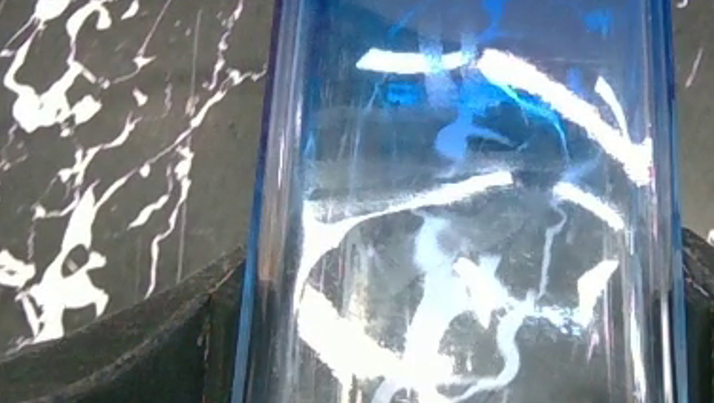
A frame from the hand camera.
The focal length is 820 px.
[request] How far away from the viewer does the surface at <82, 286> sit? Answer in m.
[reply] 0.233
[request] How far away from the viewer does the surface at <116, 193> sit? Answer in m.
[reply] 0.236
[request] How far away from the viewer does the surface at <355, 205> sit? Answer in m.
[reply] 0.115
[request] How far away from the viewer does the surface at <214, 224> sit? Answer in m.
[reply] 0.227
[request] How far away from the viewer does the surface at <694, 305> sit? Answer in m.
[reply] 0.104
